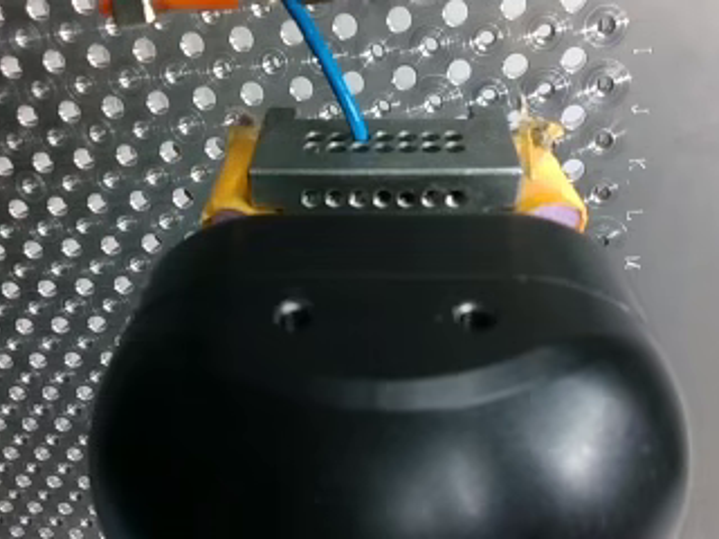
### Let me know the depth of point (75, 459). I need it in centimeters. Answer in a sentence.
The camera is 37.2 cm from point (75, 459).

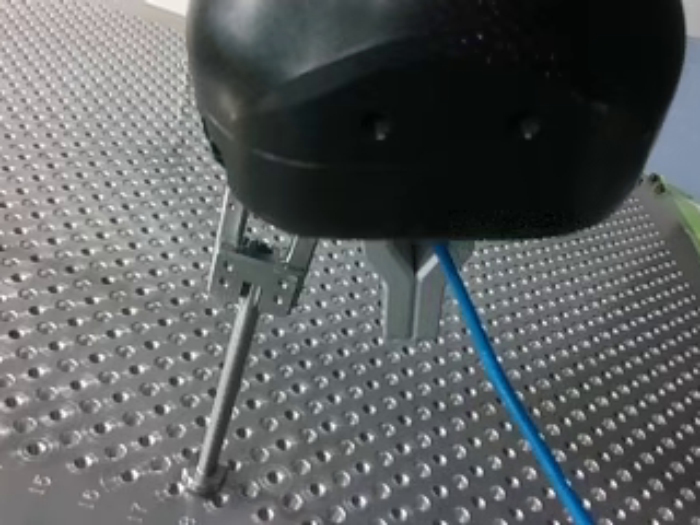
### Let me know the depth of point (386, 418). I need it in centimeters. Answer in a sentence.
The camera is 35.4 cm from point (386, 418).

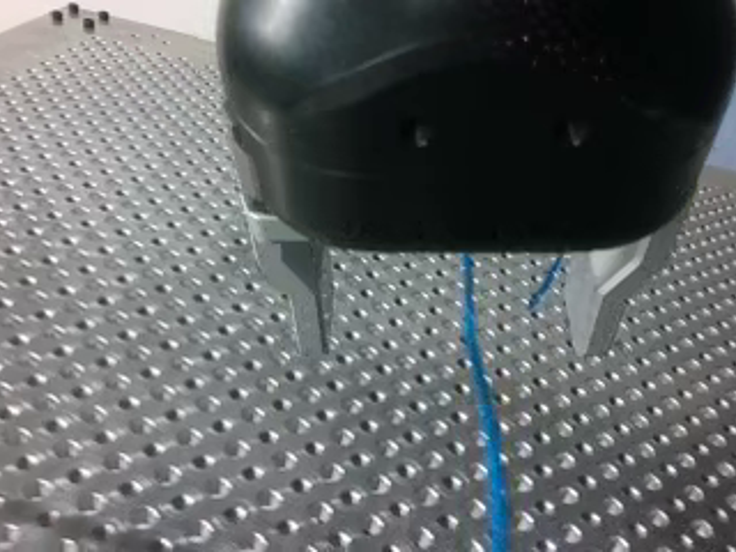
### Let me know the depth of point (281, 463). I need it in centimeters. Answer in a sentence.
The camera is 28.6 cm from point (281, 463).

